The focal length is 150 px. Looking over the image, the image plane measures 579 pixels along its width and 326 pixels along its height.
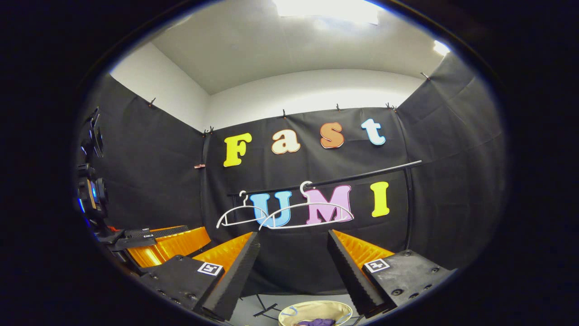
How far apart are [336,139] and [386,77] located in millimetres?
2265

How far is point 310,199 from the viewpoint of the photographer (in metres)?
0.968

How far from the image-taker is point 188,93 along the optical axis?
59.78 inches

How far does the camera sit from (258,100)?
1833 mm

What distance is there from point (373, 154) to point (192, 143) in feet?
5.116

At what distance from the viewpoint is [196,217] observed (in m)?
0.918

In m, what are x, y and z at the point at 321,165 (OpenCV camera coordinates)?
(0.231, -0.005, 1.043)

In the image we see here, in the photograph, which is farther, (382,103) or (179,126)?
(382,103)

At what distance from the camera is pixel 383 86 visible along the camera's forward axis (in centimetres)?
164.3

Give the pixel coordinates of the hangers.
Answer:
(305, 215)

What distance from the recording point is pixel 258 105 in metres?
1.797

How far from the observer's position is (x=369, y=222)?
83.0 centimetres

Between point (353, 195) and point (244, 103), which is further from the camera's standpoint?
point (244, 103)

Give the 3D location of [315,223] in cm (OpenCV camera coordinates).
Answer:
(16.7, 44.0, 90.0)

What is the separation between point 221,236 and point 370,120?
1718 mm

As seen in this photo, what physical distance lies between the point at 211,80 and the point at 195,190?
2079 millimetres

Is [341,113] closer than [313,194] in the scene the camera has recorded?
No

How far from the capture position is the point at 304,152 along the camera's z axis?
3.581ft

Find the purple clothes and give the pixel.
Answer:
(316, 322)
